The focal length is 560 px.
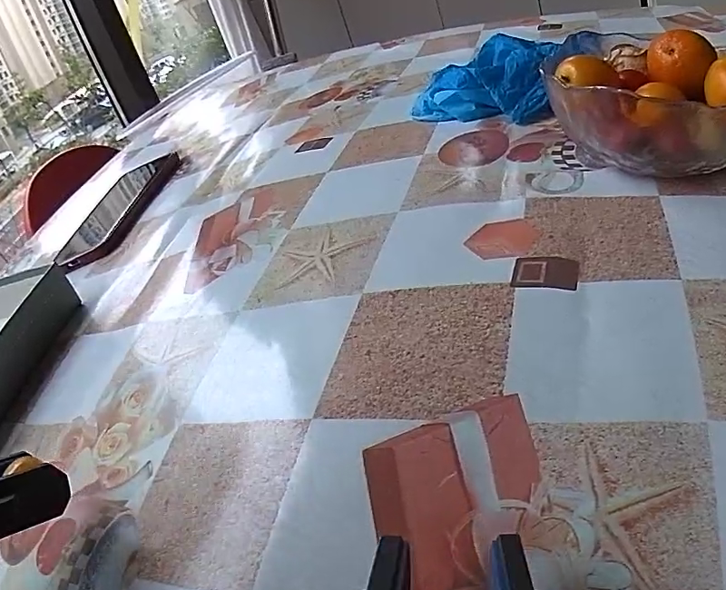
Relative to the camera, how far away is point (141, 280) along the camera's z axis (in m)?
0.33

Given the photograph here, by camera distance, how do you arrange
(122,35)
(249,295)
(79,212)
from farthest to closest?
(122,35)
(79,212)
(249,295)

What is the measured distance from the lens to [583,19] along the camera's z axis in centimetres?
52.8

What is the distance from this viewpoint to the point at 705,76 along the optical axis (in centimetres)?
23.0

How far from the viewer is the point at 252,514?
6.48 inches

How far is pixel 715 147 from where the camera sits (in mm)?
210

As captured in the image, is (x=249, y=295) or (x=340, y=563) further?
(x=249, y=295)

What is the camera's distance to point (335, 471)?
0.17 meters

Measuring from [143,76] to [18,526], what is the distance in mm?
1510

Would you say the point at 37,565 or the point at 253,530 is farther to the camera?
the point at 37,565

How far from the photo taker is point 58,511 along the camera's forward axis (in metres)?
0.17

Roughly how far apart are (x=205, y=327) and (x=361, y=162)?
15.3cm

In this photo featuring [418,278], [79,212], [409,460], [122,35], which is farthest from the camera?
[122,35]

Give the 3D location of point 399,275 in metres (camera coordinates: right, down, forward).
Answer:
(0.015, -0.008, 0.237)

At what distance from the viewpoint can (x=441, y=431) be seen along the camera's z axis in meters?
0.17

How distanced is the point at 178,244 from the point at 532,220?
0.737 feet

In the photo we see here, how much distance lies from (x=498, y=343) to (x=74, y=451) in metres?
0.19

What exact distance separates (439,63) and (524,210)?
0.31 metres

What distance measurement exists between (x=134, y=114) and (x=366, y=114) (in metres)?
1.24

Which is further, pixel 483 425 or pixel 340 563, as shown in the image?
pixel 483 425

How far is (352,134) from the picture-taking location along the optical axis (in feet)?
1.31

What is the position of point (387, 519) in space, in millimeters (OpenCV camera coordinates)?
(6, 63, 148)

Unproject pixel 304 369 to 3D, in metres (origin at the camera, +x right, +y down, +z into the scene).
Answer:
(-0.022, 0.028, 0.211)
